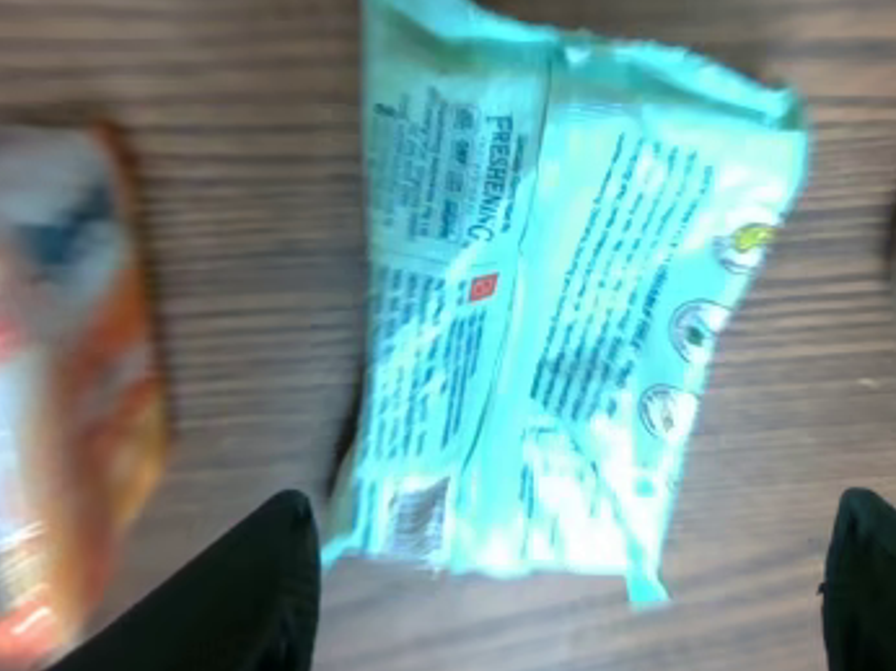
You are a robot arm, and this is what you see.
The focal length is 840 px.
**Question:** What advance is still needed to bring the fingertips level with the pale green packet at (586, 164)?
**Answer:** 5.4 centimeters

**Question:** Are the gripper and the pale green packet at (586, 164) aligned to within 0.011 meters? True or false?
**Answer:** False

